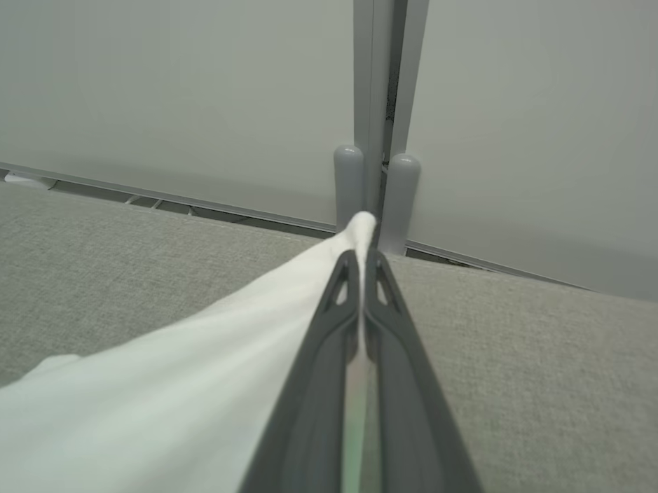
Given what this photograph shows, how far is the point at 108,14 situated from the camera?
0.37 metres

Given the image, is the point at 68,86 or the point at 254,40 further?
the point at 68,86

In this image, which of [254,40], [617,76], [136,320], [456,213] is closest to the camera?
[136,320]

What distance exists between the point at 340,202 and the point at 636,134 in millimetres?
340

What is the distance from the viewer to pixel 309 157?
1.471 feet

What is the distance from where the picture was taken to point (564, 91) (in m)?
0.29

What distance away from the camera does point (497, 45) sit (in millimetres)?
286

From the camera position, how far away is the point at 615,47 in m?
0.26

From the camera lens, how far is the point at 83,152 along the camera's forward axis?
0.57 m

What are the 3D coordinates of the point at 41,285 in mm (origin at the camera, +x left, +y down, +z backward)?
(152, 21, -193)

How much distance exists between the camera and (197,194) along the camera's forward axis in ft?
1.88

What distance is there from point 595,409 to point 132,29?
1.670 ft

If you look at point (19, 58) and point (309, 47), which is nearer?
point (309, 47)

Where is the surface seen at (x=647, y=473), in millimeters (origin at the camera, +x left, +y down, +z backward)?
(-129, 93, -122)

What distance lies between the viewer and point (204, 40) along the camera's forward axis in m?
0.37

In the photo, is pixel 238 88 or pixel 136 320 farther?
pixel 238 88

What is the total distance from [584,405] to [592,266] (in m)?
0.39

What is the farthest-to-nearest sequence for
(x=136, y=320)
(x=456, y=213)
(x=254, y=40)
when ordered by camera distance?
(x=456, y=213) > (x=254, y=40) > (x=136, y=320)

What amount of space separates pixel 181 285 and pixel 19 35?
18.02 inches

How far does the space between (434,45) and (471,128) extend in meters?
0.10

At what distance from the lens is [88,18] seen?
15.06 inches

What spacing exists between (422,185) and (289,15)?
0.23 m

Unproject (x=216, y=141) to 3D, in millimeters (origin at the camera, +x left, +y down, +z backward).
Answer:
(149, -141, -471)
